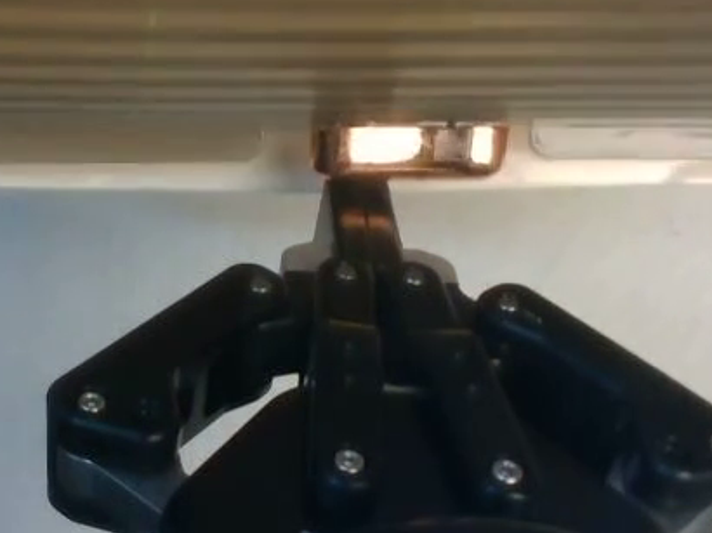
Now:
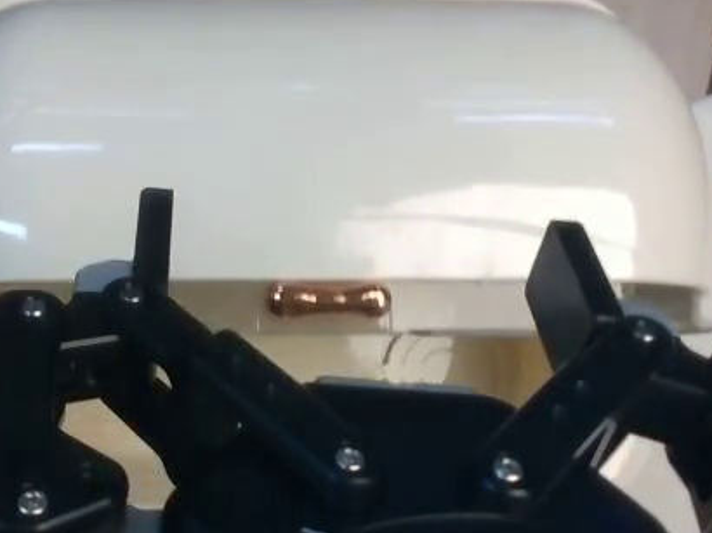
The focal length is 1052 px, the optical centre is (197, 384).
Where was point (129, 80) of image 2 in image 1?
out of view
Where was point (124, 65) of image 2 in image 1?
out of view
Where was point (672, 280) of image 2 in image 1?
out of view
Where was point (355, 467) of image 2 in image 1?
moved
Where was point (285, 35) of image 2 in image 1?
out of view
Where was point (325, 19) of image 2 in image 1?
out of view
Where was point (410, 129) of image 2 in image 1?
out of view
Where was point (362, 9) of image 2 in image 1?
out of view
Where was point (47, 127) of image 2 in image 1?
out of view
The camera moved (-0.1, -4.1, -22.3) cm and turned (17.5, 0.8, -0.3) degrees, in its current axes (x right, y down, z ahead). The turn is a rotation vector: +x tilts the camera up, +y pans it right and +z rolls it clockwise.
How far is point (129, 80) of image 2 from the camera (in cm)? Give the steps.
Match in image 1: out of view, so can't triangulate
Depth ≈ 38.1 cm
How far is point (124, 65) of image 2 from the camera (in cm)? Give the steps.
Match in image 1: out of view, so can't triangulate
Depth ≈ 38.3 cm
